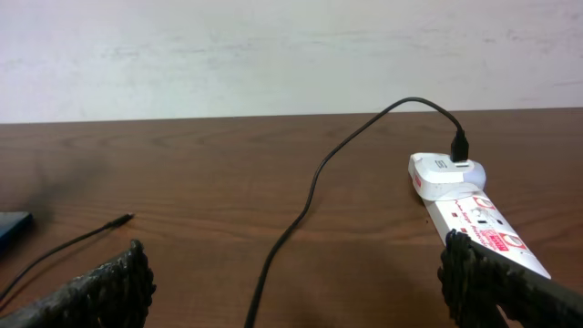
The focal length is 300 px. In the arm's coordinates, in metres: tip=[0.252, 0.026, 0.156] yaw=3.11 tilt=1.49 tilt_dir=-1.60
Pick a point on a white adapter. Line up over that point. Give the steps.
White adapter: pixel (448, 181)
Spot straight below the gripper: below the picture
Error right in the picture ≈ 0.161 m
Error up in the picture ≈ 0.195 m
Picture right, in the arm's axes = (cos(yaw), sin(yaw)) = (cos(3.11), sin(3.11)) = (-1.000, 0.032)
Picture up, in the arm's axes = (-sin(yaw), cos(yaw)) = (-0.032, -1.000)
Move = error right · picture right + error up · picture up = 0.161 · (-1.000, 0.032) + 0.195 · (-0.032, -1.000) = (-0.167, -0.190) m
New position = tip + move = (0.252, 0.026) + (-0.167, -0.190) = (0.085, -0.164) m
Length of the move = √((-0.167)² + (-0.190)²) = 0.253 m
Lined up before moving (within 0.02 m)? 0.253 ≥ 0.02, so no
